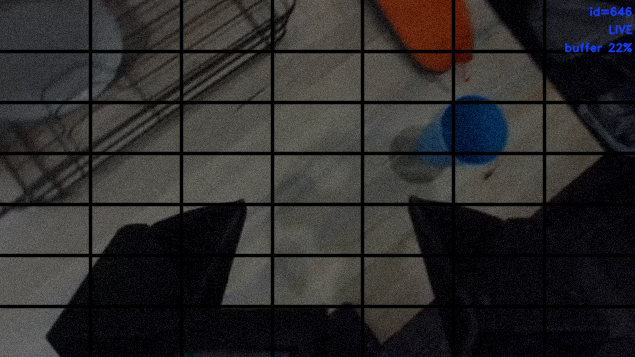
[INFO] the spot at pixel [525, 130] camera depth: 49.1 centimetres
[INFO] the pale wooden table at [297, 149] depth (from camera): 46.9 centimetres
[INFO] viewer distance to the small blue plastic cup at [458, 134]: 46.0 centimetres
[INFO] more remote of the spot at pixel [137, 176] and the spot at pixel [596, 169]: the spot at pixel [596, 169]
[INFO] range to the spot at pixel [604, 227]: 143.0 centimetres
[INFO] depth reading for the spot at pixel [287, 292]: 45.2 centimetres
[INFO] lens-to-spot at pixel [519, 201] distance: 48.1 centimetres
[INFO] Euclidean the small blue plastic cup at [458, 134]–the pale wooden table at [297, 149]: 20.6 centimetres
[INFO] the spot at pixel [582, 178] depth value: 142.9 centimetres
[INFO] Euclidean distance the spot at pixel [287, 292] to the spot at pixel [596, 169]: 150.8 centimetres
